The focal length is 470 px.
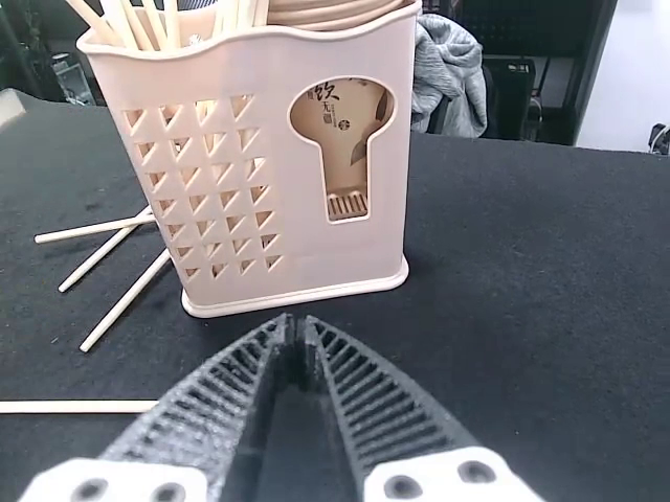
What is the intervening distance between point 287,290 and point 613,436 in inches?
7.01

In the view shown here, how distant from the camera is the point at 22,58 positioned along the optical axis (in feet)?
4.95

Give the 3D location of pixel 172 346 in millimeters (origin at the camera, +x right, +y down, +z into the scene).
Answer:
(-85, 55, 259)

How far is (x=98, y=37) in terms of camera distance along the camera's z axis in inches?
7.73

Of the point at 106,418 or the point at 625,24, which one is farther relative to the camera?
the point at 625,24

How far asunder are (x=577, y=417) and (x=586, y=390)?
1.7 cm

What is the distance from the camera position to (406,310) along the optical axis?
0.896 ft

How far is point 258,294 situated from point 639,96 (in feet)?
4.60

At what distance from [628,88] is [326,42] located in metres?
1.38

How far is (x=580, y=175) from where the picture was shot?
363mm

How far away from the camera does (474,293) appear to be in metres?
0.28

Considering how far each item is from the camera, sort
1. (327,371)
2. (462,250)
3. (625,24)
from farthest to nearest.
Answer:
(625,24) → (462,250) → (327,371)

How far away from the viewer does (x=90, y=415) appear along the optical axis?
0.757ft

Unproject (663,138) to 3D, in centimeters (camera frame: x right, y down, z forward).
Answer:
(81.1, -25.9, 115.5)

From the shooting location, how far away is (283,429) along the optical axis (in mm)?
221

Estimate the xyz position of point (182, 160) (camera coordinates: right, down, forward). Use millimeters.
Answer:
(-69, -40, 223)

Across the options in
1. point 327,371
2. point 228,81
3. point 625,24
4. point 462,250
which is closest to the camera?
point 327,371

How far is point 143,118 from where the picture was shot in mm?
209

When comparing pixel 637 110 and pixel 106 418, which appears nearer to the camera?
pixel 106 418

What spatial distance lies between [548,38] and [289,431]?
129.5 centimetres

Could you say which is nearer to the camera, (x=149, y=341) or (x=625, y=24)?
(x=149, y=341)

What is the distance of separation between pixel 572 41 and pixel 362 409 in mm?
1380

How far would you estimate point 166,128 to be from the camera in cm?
21.3
